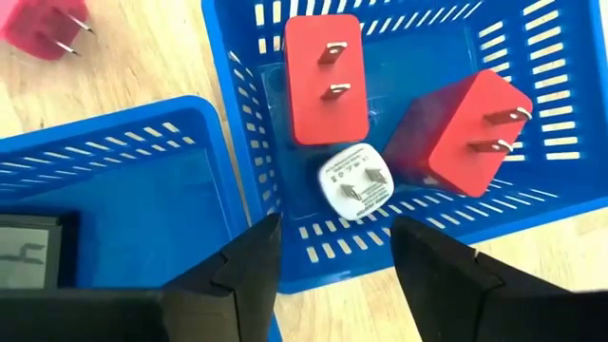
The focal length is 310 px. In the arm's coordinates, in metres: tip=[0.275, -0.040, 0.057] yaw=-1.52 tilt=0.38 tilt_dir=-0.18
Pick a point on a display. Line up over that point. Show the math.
Display: pixel (23, 252)
Where the gripper would land: (315, 207)
Gap right in the picture ~ -0.139 m
Gap up in the picture ~ -0.019 m
Picture right, in the arm's axes = (cos(yaw), sin(yaw)) = (cos(-1.52), sin(-1.52)) = (0.051, -0.999)
Picture up, in the arm's axes = (-sin(yaw), cos(yaw)) = (0.999, 0.051)
Move = gap right * picture right + gap up * picture up = -0.139 * (0.051, -0.999) + (-0.019) * (0.999, 0.051) = (-0.026, 0.138) m
Target = tip + move = (0.275, -0.040) + (-0.026, 0.138) = (0.249, 0.098) m
Distance to move = sqrt((-0.026)**2 + 0.138**2) = 0.140 m
Already lined up (within 0.02 m)? 0.140 >= 0.02, so no
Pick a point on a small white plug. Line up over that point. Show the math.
Small white plug: pixel (354, 180)
Where the gripper would land: (315, 207)
Gap right in the picture ~ 0.011 m
Gap up in the picture ~ 0.015 m
Picture right, in the arm's axes = (cos(yaw), sin(yaw)) = (cos(-1.52), sin(-1.52)) = (0.051, -0.999)
Picture up, in the arm's axes = (-sin(yaw), cos(yaw)) = (0.999, 0.051)
Move = gap right * picture right + gap up * picture up = 0.011 * (0.051, -0.999) + 0.015 * (0.999, 0.051) = (0.016, -0.010) m
Target = tip + move = (0.275, -0.040) + (0.016, -0.010) = (0.291, -0.050) m
Distance to move = sqrt(0.016**2 + (-0.010)**2) = 0.019 m
Already lined up (within 0.02 m)? 0.019 < 0.02, so yes
